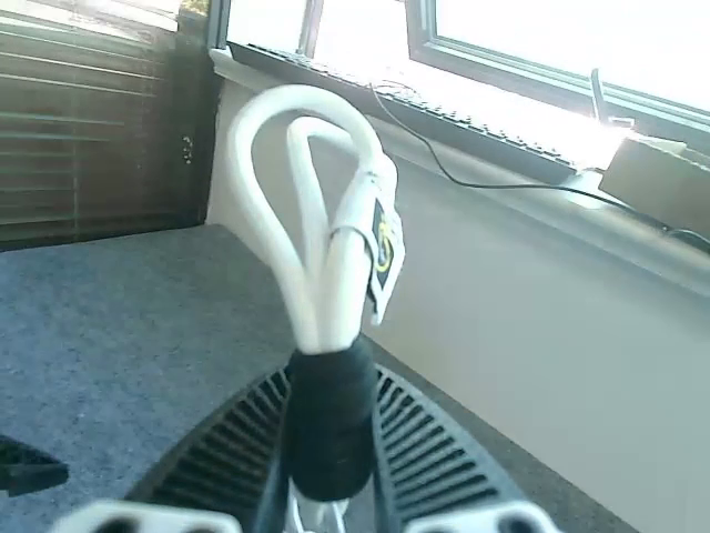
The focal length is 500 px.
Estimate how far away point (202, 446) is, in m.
0.090
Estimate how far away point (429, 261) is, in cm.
56.8
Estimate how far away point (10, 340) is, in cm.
49.1
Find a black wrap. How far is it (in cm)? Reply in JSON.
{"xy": [331, 402], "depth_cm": 9.8}
